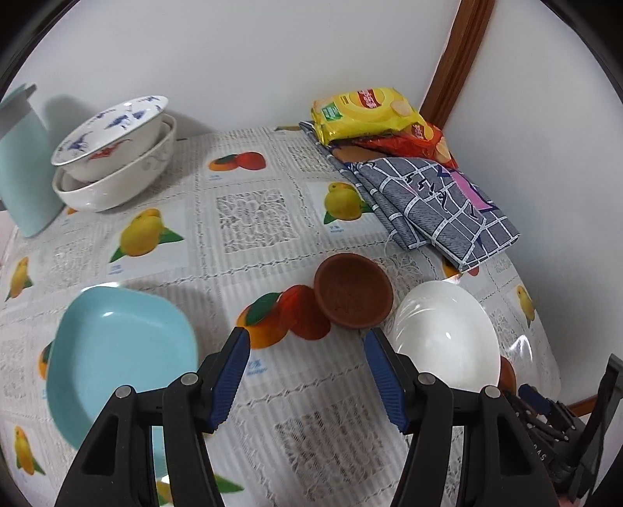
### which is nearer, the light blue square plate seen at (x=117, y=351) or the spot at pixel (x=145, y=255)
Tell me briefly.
It's the light blue square plate seen at (x=117, y=351).

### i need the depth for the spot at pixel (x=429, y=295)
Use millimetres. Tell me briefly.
186 mm from the camera.

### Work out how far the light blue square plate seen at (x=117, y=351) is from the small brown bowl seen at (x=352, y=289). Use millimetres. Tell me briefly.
Around 217 mm.

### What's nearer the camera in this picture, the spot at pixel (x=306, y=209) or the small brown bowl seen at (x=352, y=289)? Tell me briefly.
It's the small brown bowl seen at (x=352, y=289).

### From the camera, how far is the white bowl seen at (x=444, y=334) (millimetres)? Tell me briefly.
Close to 196 mm.

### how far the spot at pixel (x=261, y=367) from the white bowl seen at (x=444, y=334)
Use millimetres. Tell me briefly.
Straight line: 169 mm.

